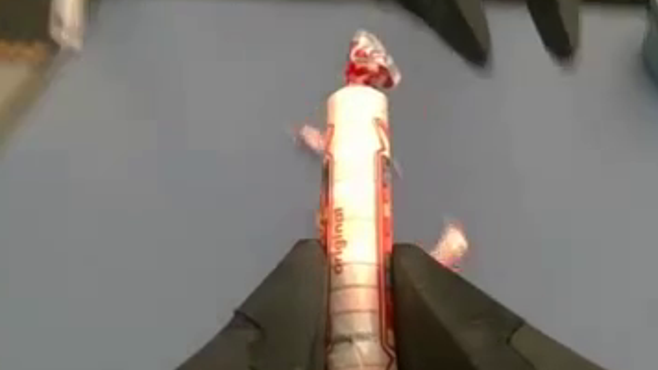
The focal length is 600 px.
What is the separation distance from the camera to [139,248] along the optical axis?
385mm

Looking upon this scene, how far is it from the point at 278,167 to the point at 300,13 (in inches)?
8.77

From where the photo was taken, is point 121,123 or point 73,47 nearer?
point 121,123

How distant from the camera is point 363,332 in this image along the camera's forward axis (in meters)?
0.097

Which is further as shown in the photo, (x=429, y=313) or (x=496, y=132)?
(x=496, y=132)

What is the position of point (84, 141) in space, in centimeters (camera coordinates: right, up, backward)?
(-19.1, 3.4, -45.8)

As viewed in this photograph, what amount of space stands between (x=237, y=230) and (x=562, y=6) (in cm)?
25.2

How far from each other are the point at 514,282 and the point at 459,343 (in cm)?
32.3

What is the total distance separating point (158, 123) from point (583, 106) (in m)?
0.349

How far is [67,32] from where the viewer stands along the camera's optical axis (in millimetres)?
561

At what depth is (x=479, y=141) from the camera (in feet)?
1.534

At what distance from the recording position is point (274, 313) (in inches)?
2.98

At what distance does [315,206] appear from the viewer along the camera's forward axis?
1.361ft

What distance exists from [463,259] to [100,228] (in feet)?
0.782

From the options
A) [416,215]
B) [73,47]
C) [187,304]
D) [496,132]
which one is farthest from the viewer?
[73,47]

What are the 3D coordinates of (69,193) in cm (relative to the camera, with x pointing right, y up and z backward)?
(-18.4, -0.6, -41.8)

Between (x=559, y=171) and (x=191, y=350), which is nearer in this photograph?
(x=191, y=350)

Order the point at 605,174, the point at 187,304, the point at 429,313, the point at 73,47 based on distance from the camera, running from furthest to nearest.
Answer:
the point at 73,47, the point at 605,174, the point at 187,304, the point at 429,313

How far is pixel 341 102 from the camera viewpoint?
0.121 metres

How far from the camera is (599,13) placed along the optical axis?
61.1 centimetres

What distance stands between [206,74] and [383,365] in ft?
1.510

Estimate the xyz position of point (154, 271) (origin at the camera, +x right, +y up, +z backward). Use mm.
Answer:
(-109, -54, -374)

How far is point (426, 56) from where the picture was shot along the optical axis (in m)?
0.550
